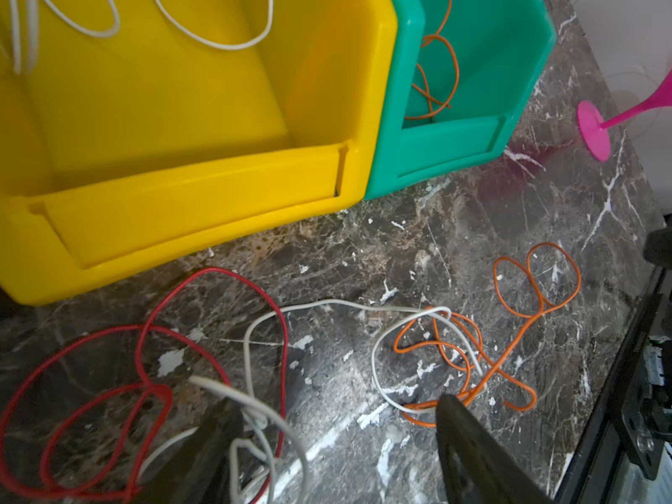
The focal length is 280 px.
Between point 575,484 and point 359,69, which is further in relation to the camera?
point 575,484

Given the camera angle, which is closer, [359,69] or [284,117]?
[359,69]

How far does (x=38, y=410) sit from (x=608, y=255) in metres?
0.455

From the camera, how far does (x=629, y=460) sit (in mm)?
247

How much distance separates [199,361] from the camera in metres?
0.119

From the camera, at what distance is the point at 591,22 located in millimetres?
437

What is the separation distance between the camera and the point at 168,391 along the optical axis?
0.112m

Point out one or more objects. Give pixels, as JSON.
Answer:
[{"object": "orange cable", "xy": [547, 248]}, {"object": "red cable", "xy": [209, 269]}, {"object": "white cable", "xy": [333, 301]}]

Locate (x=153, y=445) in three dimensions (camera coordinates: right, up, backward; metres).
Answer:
(-0.068, -0.068, -0.107)

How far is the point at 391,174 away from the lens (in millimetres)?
132

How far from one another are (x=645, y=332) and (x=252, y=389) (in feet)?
1.317

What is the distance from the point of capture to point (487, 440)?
0.244 feet

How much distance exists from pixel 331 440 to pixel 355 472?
2.0cm

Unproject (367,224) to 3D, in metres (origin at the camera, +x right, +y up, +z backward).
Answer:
(0.019, 0.015, -0.169)

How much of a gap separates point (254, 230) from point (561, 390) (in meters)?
0.269

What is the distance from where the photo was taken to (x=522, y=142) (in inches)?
10.53

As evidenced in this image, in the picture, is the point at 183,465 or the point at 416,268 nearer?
the point at 183,465

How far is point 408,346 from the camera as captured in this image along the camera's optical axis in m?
0.167
